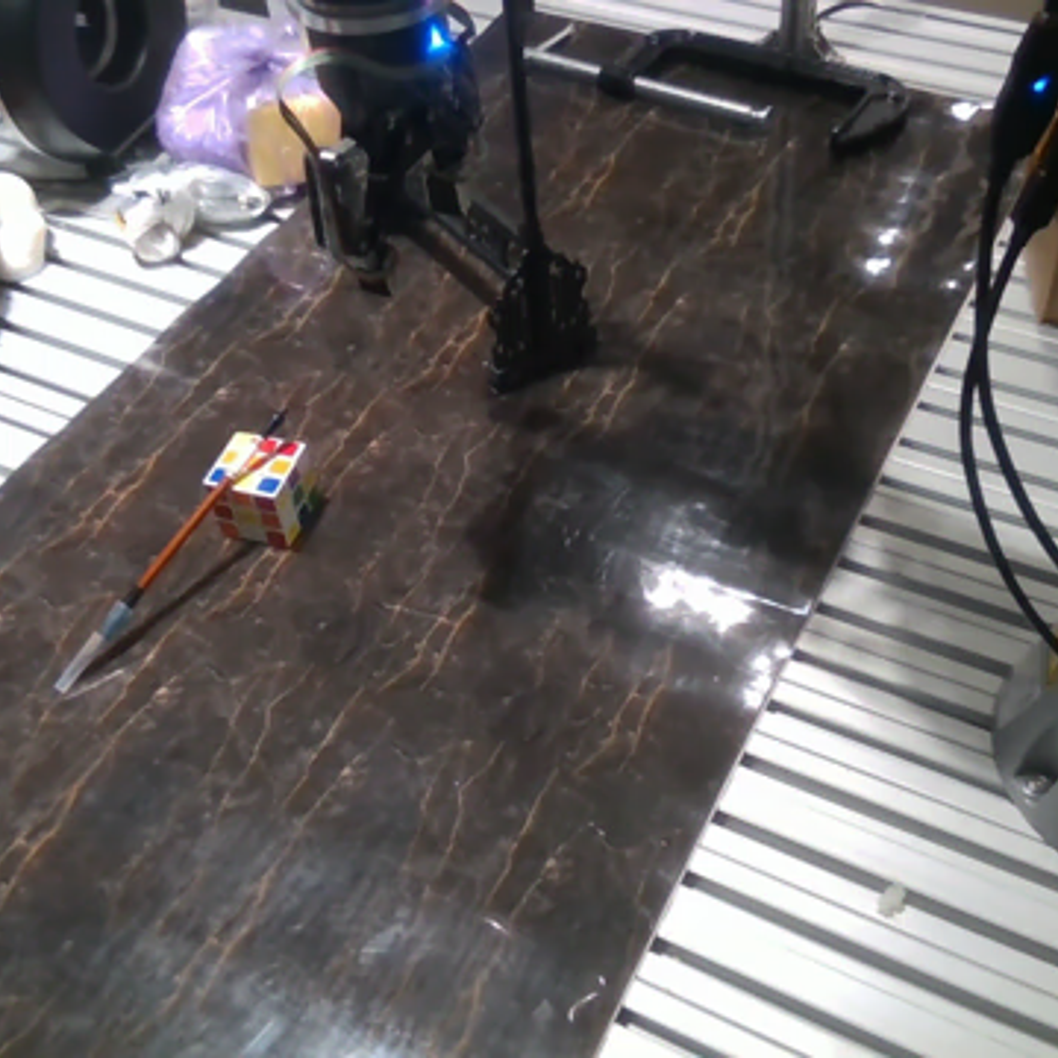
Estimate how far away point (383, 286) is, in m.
0.795
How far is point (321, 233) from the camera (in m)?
0.752
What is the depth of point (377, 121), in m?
0.734
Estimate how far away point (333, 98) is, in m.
0.726
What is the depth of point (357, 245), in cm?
75.1
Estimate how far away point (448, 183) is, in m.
0.842
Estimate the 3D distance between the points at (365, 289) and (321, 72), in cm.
12.7
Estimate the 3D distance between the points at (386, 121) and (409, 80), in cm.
3.5
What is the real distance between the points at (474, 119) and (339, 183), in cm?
13.7
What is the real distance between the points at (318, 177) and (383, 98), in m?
0.054
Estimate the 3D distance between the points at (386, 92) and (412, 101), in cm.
1.5
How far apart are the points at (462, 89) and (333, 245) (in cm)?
13.4
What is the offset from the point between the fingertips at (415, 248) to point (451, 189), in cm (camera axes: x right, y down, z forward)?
2.1, -3.9, 1.2
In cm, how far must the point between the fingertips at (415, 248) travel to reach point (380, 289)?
4.9
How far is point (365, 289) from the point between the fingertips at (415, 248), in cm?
5.5
